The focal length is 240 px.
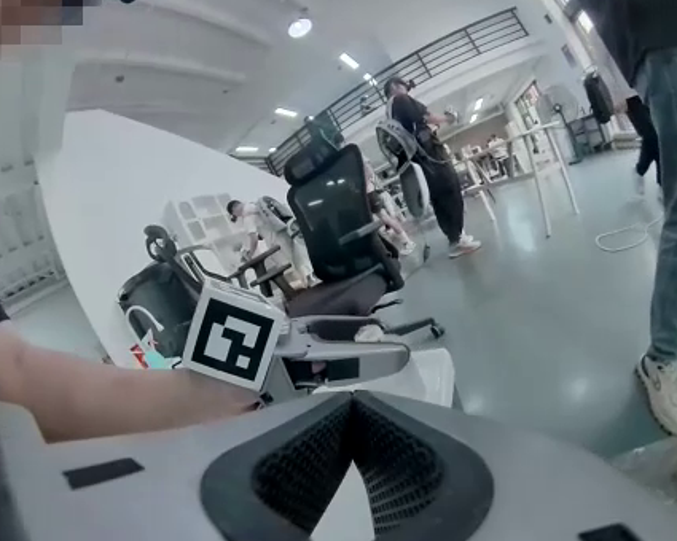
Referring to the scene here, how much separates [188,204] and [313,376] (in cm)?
329.2

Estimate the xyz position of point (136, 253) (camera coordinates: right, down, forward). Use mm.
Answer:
(-2120, -179, 2124)

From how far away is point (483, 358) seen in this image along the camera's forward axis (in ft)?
2.74

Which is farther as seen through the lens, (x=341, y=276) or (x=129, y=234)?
(x=129, y=234)

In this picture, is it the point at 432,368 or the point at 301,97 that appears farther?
the point at 301,97

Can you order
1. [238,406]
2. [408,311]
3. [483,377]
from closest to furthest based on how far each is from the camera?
[238,406] → [483,377] → [408,311]

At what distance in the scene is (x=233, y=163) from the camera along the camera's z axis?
3913 mm

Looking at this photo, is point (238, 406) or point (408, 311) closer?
point (238, 406)

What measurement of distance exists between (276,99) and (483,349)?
336.11 inches

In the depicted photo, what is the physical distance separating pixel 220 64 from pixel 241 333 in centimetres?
750.6

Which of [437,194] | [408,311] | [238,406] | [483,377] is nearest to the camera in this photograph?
[238,406]

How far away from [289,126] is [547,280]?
27.931 feet

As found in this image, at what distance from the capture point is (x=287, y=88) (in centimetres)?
642.3

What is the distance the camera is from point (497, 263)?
4.834 ft

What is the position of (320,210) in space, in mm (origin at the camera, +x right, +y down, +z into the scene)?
(-91, -307, 1216)

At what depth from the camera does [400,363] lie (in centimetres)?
20.3

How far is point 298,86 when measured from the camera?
652.9 centimetres

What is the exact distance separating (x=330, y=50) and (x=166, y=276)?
7.75 m

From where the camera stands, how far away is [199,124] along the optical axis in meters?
6.04

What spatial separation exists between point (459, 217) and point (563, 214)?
944 millimetres

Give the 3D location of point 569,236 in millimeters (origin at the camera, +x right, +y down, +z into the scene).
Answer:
(1555, -239, 1218)

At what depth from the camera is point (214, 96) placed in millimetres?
5474

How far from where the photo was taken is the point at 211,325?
17.0cm
